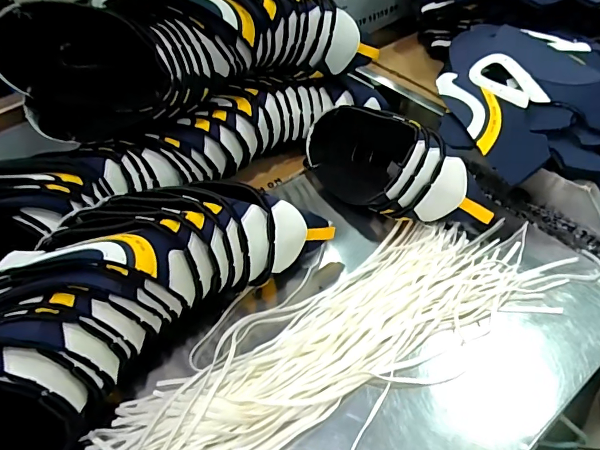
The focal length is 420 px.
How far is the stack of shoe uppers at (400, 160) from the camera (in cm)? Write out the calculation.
Endpoints: (305, 149), (497, 210)
True span ≈ 30.1 cm
Span in the image = √((497 − 305)² + (210 − 149)²) = 201 px
Distance = focal length × true span ÷ span in the image = 420 × 30.1 ÷ 201 = 62.9 cm
